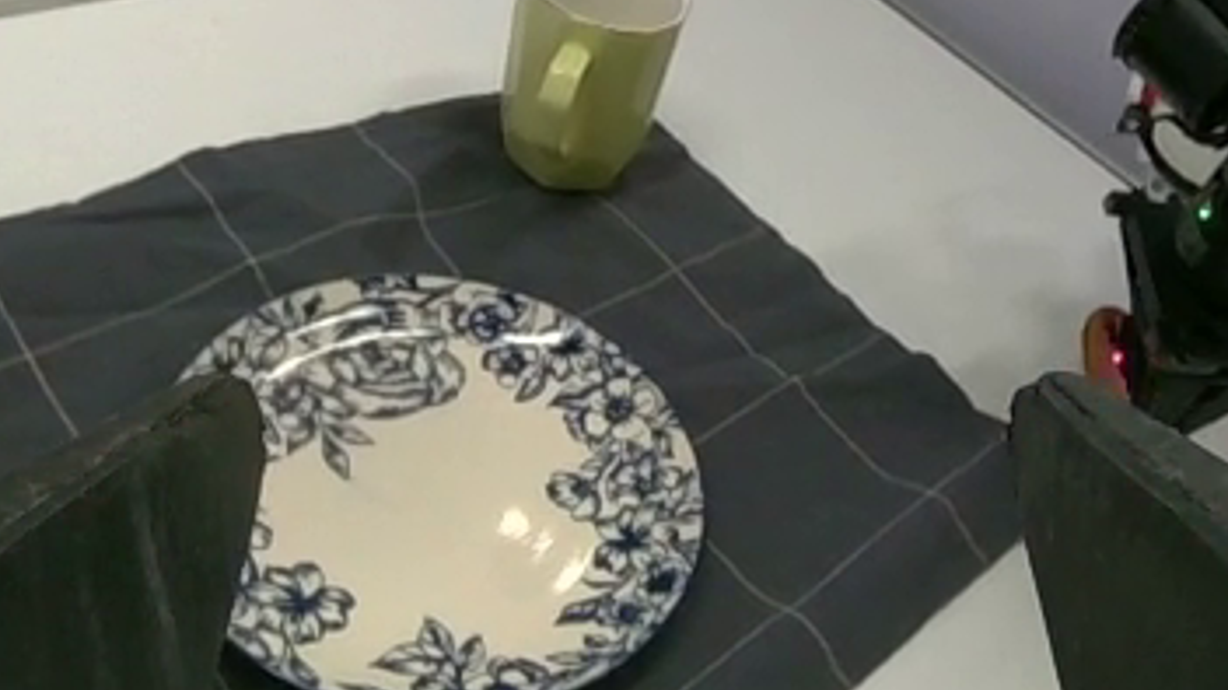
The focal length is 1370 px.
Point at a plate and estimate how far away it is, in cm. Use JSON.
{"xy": [481, 499], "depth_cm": 54.5}
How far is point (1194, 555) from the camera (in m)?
0.098
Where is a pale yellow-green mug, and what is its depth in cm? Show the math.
Pixel: (596, 8)
Edges: (512, 43), (658, 92)
Apparent size = √((658 - 512)² + (92 - 43)²) = 154 px
Actual size ≈ 7.5 cm
Distance from the camera = focal length × actual size / apparent size = 1370 × 7.5 / 154 = 66.7 cm
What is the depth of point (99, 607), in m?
0.110
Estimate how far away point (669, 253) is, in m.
0.692
